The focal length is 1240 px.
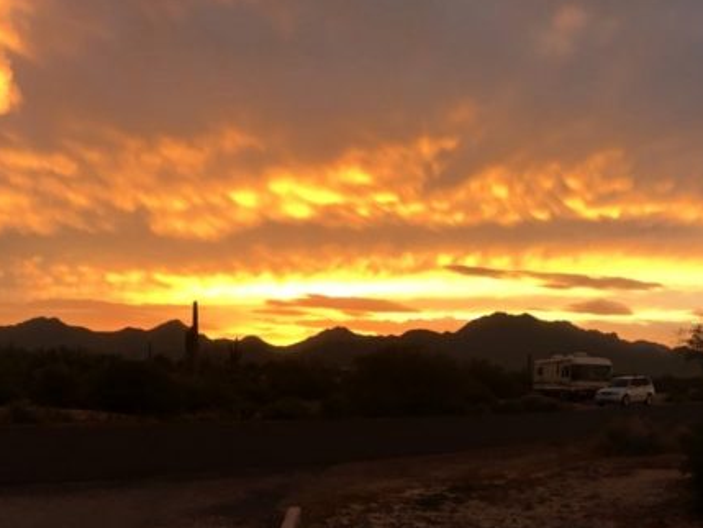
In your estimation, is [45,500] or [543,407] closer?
[45,500]

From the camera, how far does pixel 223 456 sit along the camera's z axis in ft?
94.0

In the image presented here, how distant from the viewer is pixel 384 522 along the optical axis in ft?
55.5

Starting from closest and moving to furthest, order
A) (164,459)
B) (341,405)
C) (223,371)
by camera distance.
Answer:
(164,459) → (341,405) → (223,371)

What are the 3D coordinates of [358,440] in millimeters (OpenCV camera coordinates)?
(162, 4870, 34925)

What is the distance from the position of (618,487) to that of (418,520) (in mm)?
4491

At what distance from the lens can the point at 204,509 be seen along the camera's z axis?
741 inches

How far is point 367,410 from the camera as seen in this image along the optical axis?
5567 cm

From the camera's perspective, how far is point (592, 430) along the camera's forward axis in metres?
40.9

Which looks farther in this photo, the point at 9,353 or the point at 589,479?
the point at 9,353

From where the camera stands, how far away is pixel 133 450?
28840 mm

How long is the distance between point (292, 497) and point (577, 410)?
138 feet

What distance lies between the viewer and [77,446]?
2886 cm

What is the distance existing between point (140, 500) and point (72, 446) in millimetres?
9637

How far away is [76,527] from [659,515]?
24.6ft

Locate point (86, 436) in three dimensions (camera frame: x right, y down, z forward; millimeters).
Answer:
(-6740, 4382, 31643)

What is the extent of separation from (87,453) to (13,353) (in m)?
44.6

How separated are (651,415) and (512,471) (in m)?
26.4

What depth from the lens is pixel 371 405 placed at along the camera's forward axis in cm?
5610

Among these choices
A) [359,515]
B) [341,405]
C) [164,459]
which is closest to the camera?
[359,515]

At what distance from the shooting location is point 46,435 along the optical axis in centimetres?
3164

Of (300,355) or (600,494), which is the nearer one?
(600,494)

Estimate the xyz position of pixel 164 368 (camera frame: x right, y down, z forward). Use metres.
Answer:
(-8.03, 4.46, 53.45)
